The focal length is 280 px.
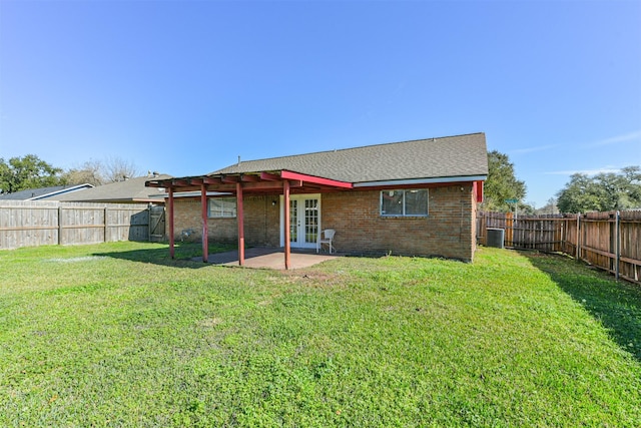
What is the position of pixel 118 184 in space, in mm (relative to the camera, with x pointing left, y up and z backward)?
(17479, 2516, -24031)

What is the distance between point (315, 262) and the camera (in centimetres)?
876

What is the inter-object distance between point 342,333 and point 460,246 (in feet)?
22.9

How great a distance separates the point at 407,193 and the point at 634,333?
671 cm

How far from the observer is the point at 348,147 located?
49.6 ft

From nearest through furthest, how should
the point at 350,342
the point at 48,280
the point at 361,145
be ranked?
1. the point at 350,342
2. the point at 48,280
3. the point at 361,145

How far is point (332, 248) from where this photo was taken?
11008 mm

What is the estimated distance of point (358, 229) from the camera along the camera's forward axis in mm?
10664

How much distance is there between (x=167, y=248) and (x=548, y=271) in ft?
46.3

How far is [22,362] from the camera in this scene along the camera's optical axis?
2.97 meters

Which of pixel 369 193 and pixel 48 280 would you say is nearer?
pixel 48 280

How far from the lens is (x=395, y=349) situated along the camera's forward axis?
3209 mm

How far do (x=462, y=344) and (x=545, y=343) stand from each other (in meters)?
1.05

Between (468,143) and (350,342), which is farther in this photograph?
(468,143)

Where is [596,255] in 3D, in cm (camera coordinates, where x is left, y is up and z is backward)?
(-832, -124, -837)

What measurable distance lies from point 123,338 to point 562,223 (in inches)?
609

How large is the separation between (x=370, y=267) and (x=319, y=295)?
9.83ft

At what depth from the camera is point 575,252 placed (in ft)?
34.1

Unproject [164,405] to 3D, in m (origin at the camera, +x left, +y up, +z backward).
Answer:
(1.30, -1.59, -2.31)

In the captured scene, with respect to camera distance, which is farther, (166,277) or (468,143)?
(468,143)

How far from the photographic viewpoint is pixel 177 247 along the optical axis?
12625 mm

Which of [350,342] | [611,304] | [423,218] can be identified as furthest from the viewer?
[423,218]

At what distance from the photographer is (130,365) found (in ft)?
9.48
